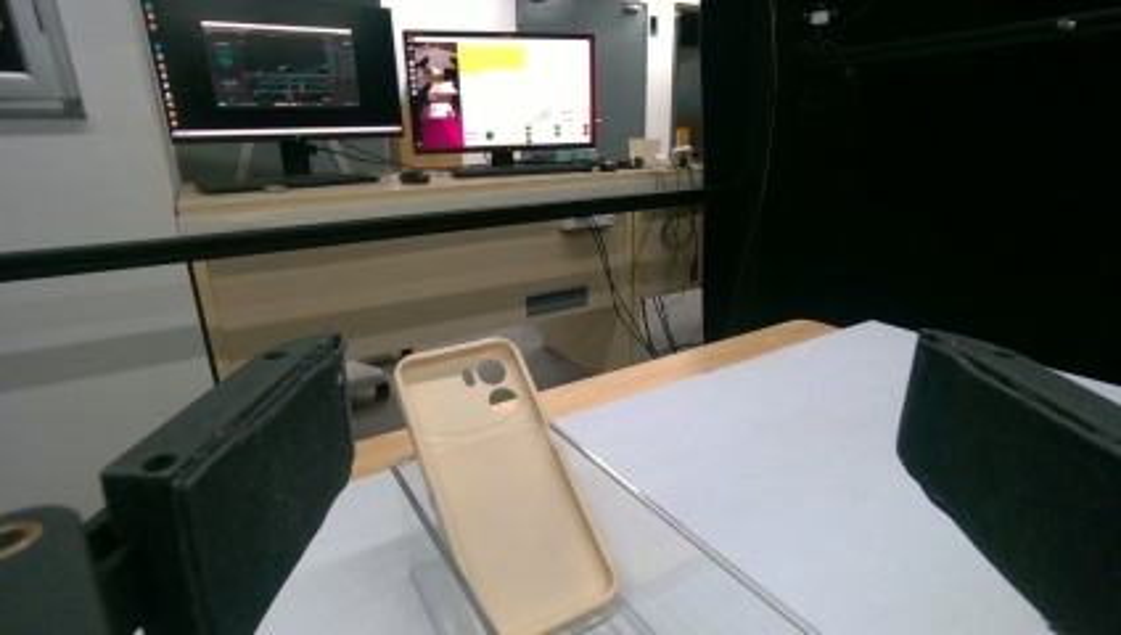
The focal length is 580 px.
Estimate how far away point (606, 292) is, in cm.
183.0
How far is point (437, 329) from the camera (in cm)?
159.1
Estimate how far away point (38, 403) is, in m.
1.140
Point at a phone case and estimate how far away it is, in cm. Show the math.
Pixel: (516, 525)
Endpoints: (438, 511), (562, 458)
Apparent size = sqrt((562 - 438)^2 + (511 - 458)^2) = 135 px
Real size: about 7.9 cm
Depth = focal length * real size / apparent size = 580 * 7.9 / 135 = 33.9 cm
